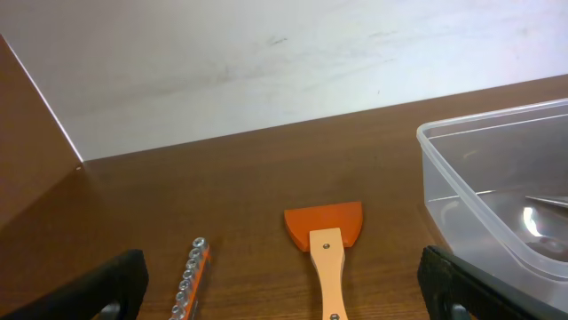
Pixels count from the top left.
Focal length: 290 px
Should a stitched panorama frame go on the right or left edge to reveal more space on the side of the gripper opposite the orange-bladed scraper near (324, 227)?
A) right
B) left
B
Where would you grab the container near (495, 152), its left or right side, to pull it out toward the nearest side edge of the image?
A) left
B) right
B
